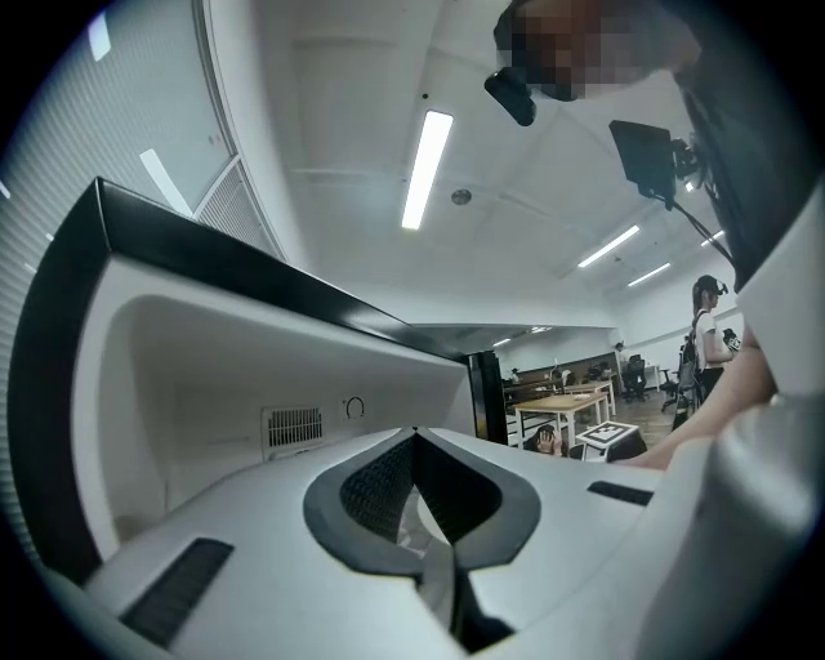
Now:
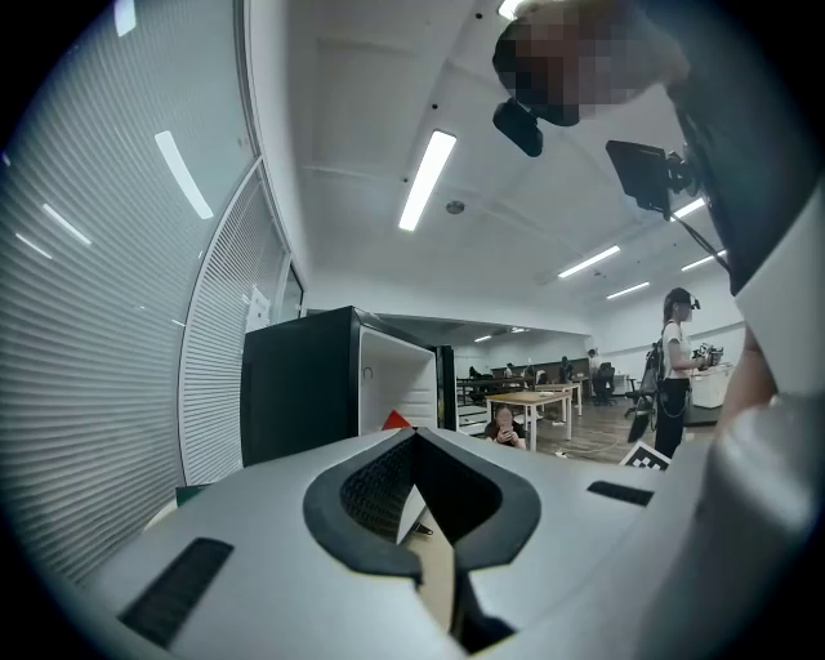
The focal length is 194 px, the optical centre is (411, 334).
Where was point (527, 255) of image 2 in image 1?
[542, 247]
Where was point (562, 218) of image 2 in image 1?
[575, 202]
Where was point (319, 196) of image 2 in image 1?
[315, 203]
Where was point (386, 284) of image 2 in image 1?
[394, 290]
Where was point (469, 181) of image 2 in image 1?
[472, 172]
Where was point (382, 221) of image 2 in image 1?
[385, 223]
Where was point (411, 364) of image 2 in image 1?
[427, 386]
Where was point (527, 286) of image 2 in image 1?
[545, 281]
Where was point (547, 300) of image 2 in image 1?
[566, 294]
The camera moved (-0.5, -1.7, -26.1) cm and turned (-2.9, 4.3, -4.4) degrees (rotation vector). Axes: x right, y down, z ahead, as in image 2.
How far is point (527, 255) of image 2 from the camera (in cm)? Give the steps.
Same point in image 1: (542, 247)
Lens distortion: too large to triangulate
Depth by eye ~ 338.3 cm
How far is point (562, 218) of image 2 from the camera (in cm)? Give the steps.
Same point in image 1: (575, 202)
Lens distortion: too large to triangulate
Depth by eye ~ 247.7 cm
